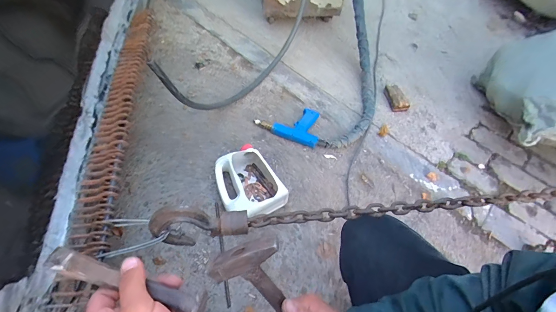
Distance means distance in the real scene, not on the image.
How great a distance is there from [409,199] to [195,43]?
3.769 feet

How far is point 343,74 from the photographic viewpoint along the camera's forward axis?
124.0cm

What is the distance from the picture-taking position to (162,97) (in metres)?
1.143

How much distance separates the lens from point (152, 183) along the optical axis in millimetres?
902

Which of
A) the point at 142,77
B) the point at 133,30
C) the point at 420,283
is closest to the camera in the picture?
the point at 420,283

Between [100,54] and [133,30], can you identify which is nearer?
[100,54]

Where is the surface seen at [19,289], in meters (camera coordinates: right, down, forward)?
(-0.263, 0.136, 0.284)

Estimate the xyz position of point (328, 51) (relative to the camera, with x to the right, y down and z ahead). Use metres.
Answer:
(0.245, -0.505, 1.348)

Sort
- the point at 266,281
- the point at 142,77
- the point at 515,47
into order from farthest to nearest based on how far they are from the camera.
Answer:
1. the point at 142,77
2. the point at 515,47
3. the point at 266,281

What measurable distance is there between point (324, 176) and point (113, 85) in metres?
0.664

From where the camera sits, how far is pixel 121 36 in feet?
2.041

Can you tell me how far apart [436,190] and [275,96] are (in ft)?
2.283

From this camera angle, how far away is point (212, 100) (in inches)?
45.36

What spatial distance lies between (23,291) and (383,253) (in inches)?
20.17

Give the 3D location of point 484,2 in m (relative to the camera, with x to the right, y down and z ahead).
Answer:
(1.139, -0.849, 1.546)

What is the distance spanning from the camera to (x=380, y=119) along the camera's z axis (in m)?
1.095

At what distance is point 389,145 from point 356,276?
620mm

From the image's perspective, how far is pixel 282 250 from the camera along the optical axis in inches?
31.19

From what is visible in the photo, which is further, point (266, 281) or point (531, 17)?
point (531, 17)

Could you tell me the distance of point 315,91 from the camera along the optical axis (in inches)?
46.09

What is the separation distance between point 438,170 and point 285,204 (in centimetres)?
56.1

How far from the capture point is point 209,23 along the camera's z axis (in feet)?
4.712

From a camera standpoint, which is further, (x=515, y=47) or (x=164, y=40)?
(x=164, y=40)
